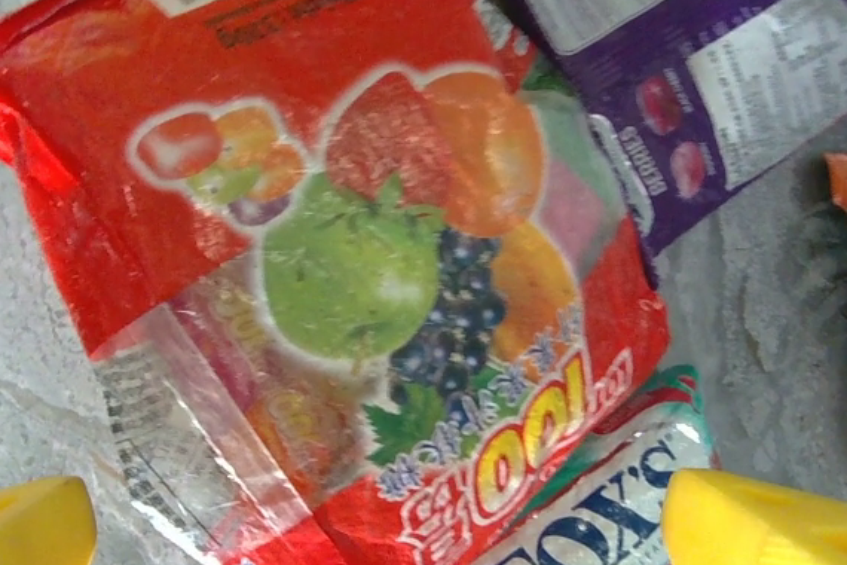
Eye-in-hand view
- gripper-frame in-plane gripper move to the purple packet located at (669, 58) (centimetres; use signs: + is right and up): [9, 6]
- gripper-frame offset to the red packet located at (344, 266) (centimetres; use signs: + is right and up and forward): [-1, 3, 3]
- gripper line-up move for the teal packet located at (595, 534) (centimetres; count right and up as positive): [6, -7]
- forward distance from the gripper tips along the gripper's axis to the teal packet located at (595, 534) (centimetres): 5
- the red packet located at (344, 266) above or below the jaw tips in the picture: above
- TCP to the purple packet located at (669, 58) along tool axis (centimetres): 12
